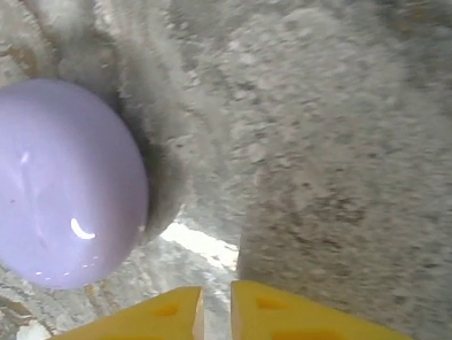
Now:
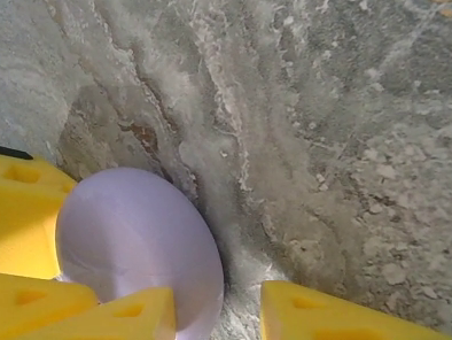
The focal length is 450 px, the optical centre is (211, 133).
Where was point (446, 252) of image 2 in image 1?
[296, 123]
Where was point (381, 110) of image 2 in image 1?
[241, 4]
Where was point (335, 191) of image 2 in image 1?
[205, 84]
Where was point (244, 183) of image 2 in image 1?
[124, 90]
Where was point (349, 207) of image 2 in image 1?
[217, 97]
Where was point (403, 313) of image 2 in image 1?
[264, 185]
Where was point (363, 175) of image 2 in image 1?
[228, 65]
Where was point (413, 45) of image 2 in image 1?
out of view
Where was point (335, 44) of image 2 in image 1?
out of view
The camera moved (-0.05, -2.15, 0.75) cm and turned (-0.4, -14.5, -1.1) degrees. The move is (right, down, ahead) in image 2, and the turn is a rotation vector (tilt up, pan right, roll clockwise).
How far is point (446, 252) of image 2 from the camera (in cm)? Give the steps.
In image 1: (296, 123)
Lens distortion: small
Without the rotation = (296, 123) rotated by (0.4, 14.5, 1.1) degrees = (423, 122)
Parallax in y = 122 - 252 = -130 px
Pixels from centre = 122 - 133 = -11 px
Depth = (focal length × move down - pixels from centre × move ahead) / parallax = (450 × (-2.15) - (-11) × 0.75) / (-130) = (-967.5 - (-8.25)) / (-130) = -959.25 / (-130) = 7.4 cm
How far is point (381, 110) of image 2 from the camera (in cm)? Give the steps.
In image 1: (241, 4)
Lens distortion: small
Without the rotation = (241, 4) rotated by (0.4, 14.5, 1.1) degrees = (363, -4)
Parallax in y = -4 - 110 = -114 px
Pixels from centre = -4 - 133 = -137 px
Depth = (focal length × move down - pixels from centre × move ahead) / parallax = (450 × (-2.15) - (-137) × 0.75) / (-114) = (-967.5 - (-102.75)) / (-114) = -864.75 / (-114) = 7.6 cm
